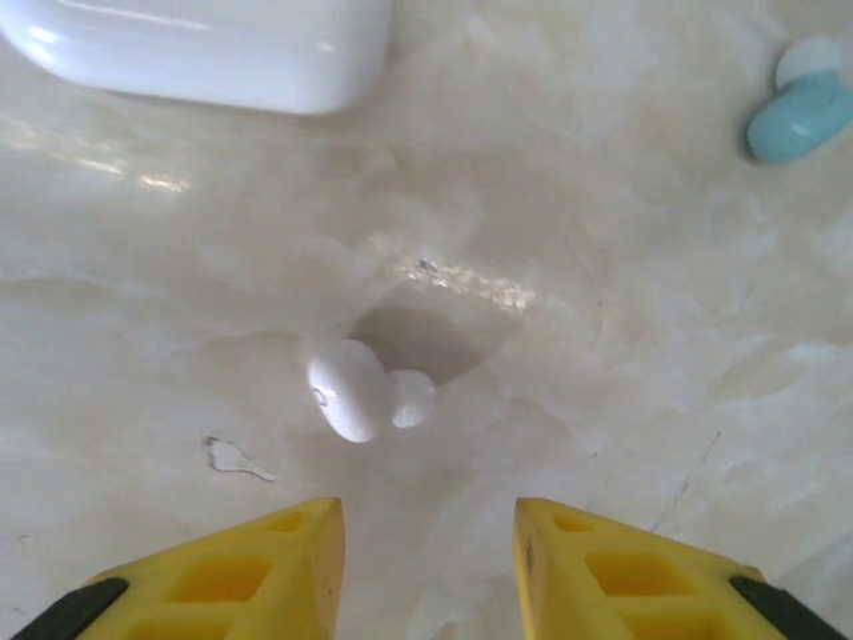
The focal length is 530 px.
Imagine a barrier running down the right edge of the frame. Which would be nearer to it sideways, the white earbud at (363, 399) or the pale teal earbud at (813, 107)?
The pale teal earbud

Trading the positions of the pale teal earbud at (813, 107) and the white earbud at (363, 399), which of them, the white earbud at (363, 399) or the pale teal earbud at (813, 107), moves to the left?
The pale teal earbud

